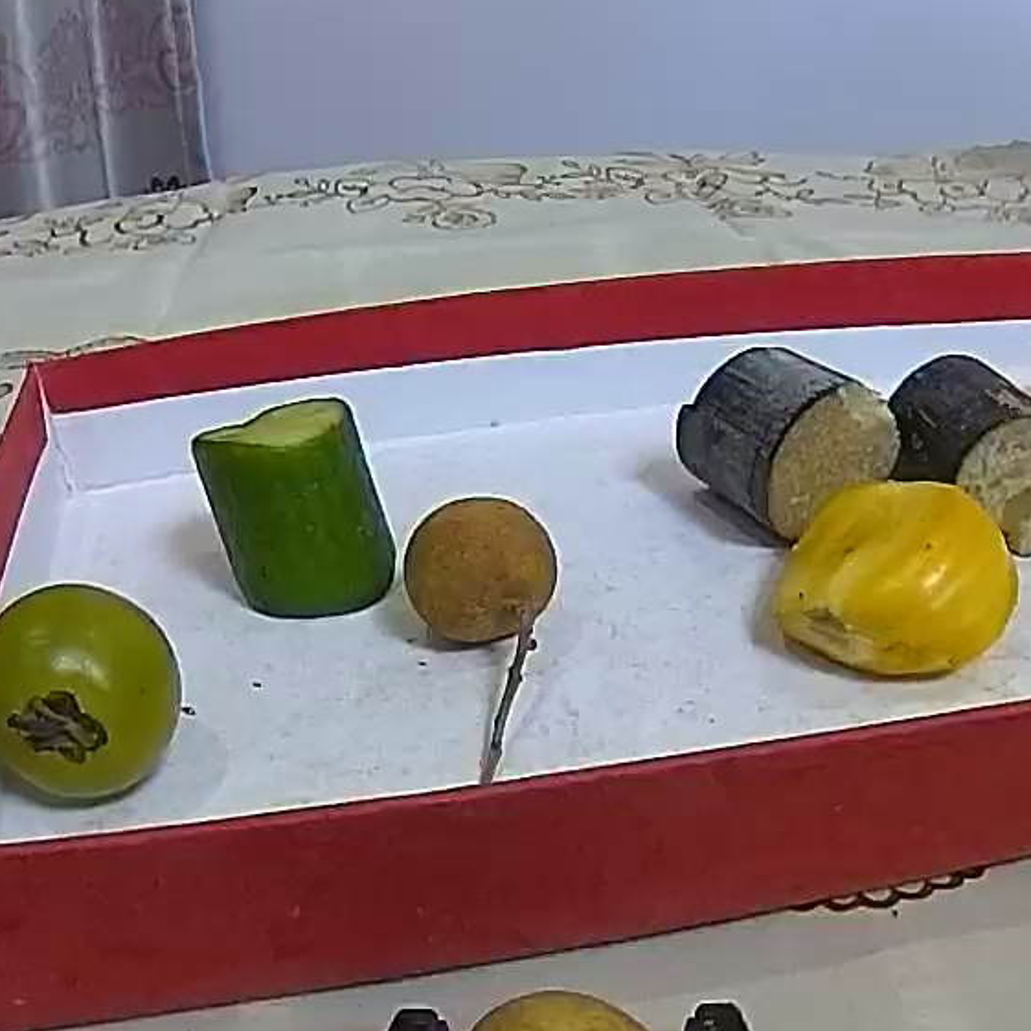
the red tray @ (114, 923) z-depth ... 6.6 in.
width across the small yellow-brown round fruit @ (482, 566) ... 1.1 in.
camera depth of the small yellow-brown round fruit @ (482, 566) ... 9.5 in.
